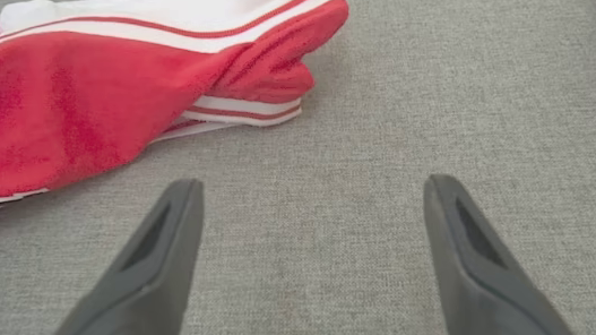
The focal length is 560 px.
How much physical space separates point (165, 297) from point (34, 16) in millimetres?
187

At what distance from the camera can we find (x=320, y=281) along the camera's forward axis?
0.616 feet

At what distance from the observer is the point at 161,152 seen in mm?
238

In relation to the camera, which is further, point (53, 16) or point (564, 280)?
point (53, 16)

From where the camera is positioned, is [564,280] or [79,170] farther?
[79,170]

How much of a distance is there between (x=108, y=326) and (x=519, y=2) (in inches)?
10.79

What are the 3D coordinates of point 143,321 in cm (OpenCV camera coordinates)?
(-2.3, 2.3, 8.4)

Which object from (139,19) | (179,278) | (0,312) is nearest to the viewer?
(179,278)

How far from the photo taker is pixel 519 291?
0.263 ft

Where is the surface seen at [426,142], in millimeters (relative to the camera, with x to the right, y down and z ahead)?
(53, -11, 222)

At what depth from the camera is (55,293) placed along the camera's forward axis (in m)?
0.199

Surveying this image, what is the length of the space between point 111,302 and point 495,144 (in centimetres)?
17.5

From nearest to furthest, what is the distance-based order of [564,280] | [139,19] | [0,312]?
[564,280]
[0,312]
[139,19]

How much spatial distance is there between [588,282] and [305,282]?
0.093 m

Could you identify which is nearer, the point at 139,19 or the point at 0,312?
the point at 0,312

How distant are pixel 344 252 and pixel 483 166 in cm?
6.5

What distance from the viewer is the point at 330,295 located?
0.183 meters

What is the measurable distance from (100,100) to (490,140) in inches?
5.99

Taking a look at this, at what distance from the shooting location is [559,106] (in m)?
0.226

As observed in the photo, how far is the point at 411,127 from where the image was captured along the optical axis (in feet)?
0.751

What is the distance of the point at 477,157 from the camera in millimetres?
213

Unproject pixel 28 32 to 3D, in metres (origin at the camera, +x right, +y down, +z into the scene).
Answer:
(-0.101, -0.051, 0.215)

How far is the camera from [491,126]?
224mm
